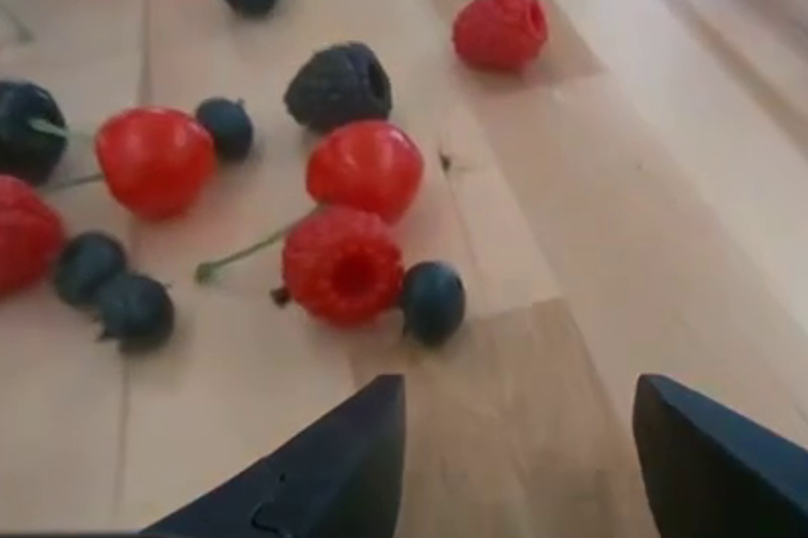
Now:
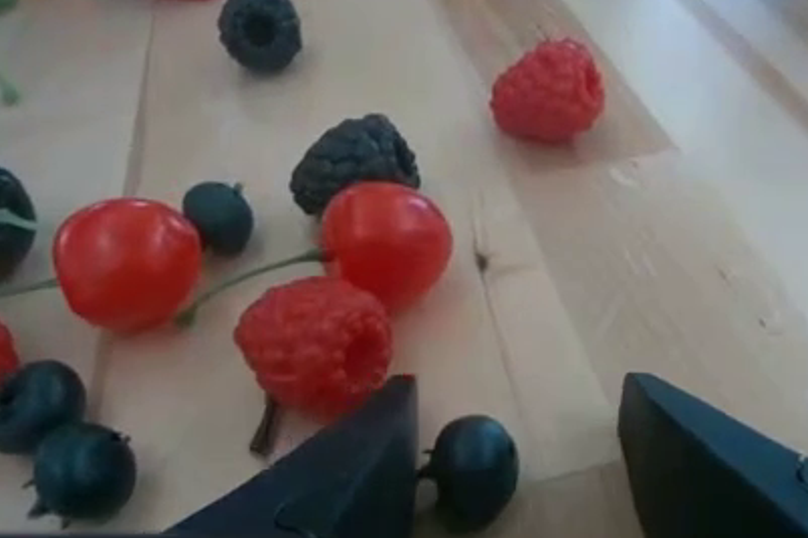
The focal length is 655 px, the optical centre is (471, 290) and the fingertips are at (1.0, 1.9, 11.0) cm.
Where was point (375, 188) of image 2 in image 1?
[361, 125]
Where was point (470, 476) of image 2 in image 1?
[425, 301]
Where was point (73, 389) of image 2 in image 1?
[119, 256]
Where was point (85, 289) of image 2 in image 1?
[122, 179]
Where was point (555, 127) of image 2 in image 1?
[506, 56]
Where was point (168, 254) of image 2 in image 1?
[188, 153]
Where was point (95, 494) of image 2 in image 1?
[147, 326]
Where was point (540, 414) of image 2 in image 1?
[495, 278]
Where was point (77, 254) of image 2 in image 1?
[114, 151]
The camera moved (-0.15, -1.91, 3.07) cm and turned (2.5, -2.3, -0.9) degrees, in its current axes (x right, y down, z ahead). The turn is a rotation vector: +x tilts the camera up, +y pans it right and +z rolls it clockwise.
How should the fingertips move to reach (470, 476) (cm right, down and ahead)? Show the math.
In image 1: (425, 301)
Lens distortion: small
With the camera's turn undone = (425, 301) rotated by (-2.5, 2.3, 0.9) degrees = (451, 329)
Shift in y = 329 - 476 = -147 px
Pixels from centre = 329 - 290 = 39 px
Depth = (focal length * move down - pixels from centre * move ahead) / shift = (655 * (-1.91) - 39 * 3.07) / (-147) = (-1251.05 - 119.73) / (-147) = -1370.78 / (-147) = 9.3 cm
Right of the camera = (x - centre x) * depth / focal length = (470 - 471) * 9.3 / 655 = 0.0 cm
Down from the camera = (y - centre y) * depth / focal length = (476 - 290) * 9.3 / 655 = 2.6 cm
Offset = (right, down, depth) - fingertips = (0.0, 2.6, 9.3) - (1.0, 1.9, 11.0) = (-1.0, 0.7, -1.7) cm
Between the fingers? yes
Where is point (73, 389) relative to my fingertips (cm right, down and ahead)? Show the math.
In image 1: (119, 256)
Lens distortion: small
With the camera's turn undone = (119, 256) rotated by (-2.5, 2.3, 0.9) degrees = (153, 280)
Shift in y = 280 - 389 = -109 px
Pixels from centre = 280 - 290 = -10 px
Depth = (focal length * move down - pixels from centre * move ahead) / shift = (655 * (-1.91) - (-10) * 3.07) / (-109) = (-1251.05 - (-30.7)) / (-109) = -1220.35 / (-109) = 11.2 cm
Right of the camera = (x - centre x) * depth / focal length = (73 - 471) * 11.2 / 655 = -6.8 cm
Down from the camera = (y - centre y) * depth / focal length = (389 - 290) * 11.2 / 655 = 1.7 cm
Offset = (right, down, depth) - fingertips = (-6.8, 1.7, 11.2) - (1.0, 1.9, 11.0) = (-7.8, -0.2, 0.2) cm
Between the fingers? no
